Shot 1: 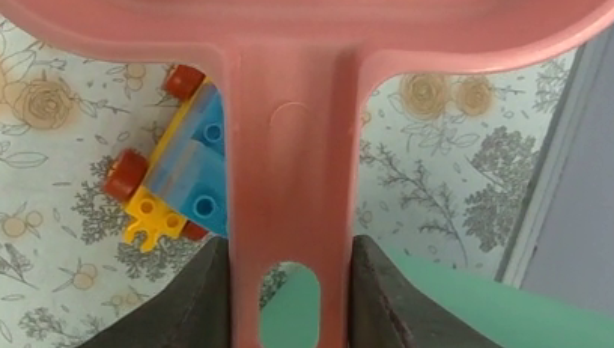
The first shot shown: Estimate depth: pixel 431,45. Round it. 13 centimeters
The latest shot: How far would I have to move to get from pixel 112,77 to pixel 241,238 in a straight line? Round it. 25 centimeters
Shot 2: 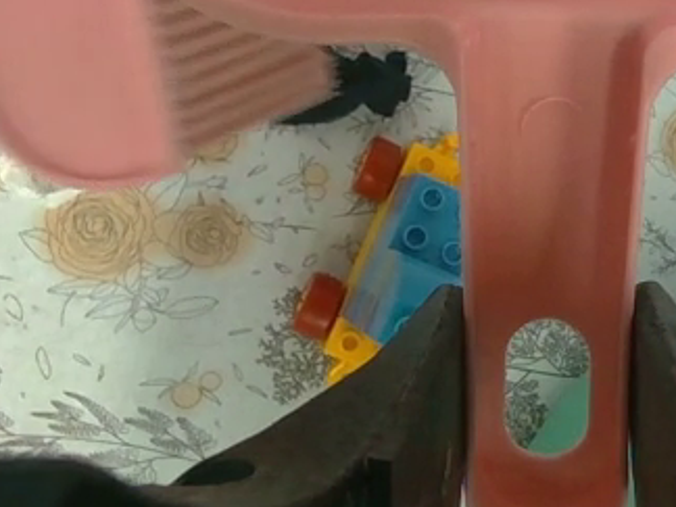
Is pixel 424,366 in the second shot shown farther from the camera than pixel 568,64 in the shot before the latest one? No
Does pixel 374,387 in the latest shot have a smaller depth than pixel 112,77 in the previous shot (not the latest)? Yes
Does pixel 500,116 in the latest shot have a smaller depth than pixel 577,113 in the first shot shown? Yes
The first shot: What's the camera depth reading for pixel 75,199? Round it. 36 centimeters
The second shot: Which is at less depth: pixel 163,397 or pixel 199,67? Pixel 199,67
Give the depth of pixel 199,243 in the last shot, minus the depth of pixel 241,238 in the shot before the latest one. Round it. 27 centimeters
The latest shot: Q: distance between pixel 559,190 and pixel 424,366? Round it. 4 centimeters
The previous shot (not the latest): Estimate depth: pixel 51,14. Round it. 12 centimeters
